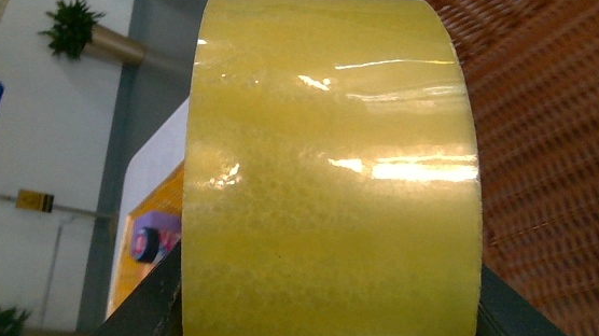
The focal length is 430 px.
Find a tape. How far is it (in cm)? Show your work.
Position in the image: (332, 196)
Edges: (183, 190), (479, 190)
Span in the image = 479 − 183 = 296 px
Physical span ≈ 4.8 cm
Distance = focal length × physical span / span in the image = 430 × 4.8 / 296 = 7.0 cm
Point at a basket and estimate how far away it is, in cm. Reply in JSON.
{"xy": [548, 87], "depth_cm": 27.5}
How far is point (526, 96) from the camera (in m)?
0.29
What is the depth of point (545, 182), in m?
0.26
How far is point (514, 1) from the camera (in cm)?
29.7
